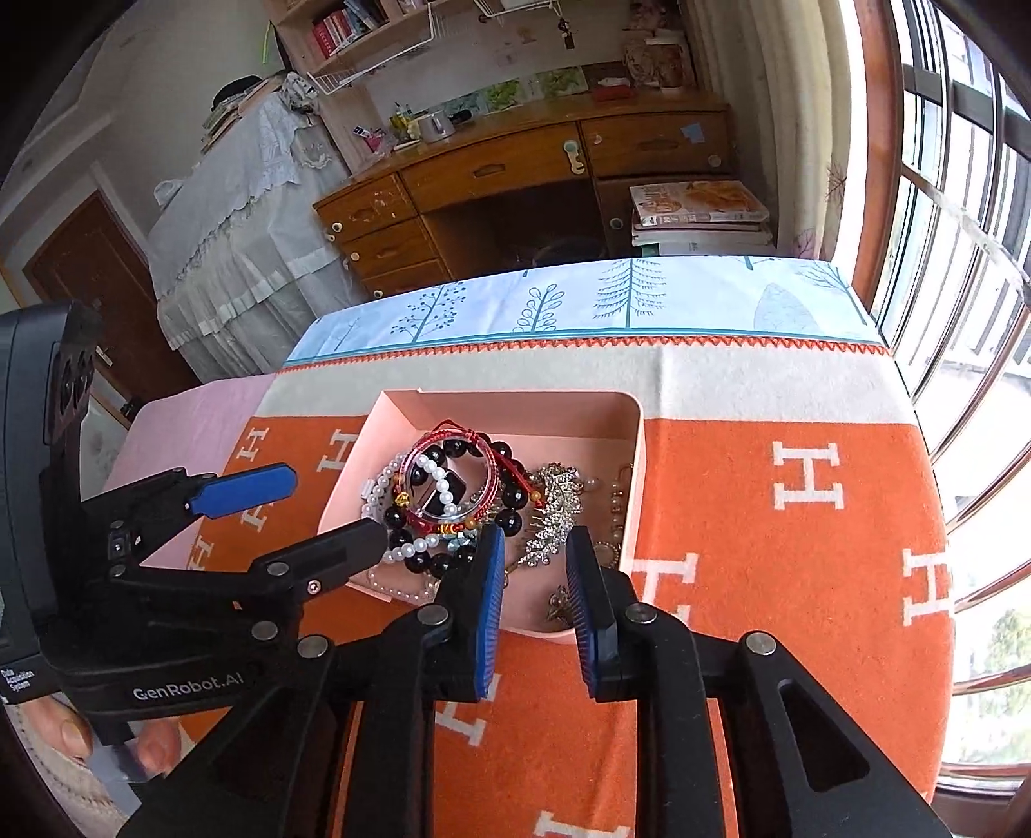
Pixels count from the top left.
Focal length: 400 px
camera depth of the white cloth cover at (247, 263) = 41 in
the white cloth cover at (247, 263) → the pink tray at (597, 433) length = 58 in
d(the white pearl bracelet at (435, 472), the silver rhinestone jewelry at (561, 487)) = 3 in
